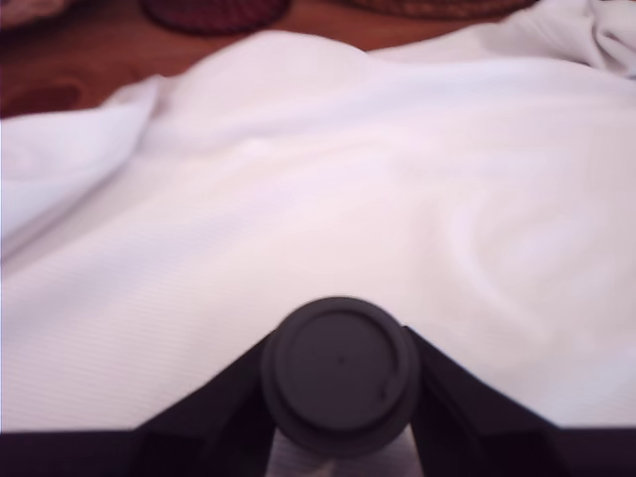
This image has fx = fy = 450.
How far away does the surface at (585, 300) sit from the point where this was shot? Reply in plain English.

The camera is separated from the surface at (585, 300) by 154 mm.

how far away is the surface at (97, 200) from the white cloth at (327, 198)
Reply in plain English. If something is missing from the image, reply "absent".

Straight-line distance, the white cloth at (327, 198) to the surface at (97, 200): 82 mm.

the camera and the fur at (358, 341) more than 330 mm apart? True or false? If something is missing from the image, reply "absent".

absent

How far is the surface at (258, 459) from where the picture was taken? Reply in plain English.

Seen from the camera, the surface at (258, 459) lies at a depth of 104 mm.

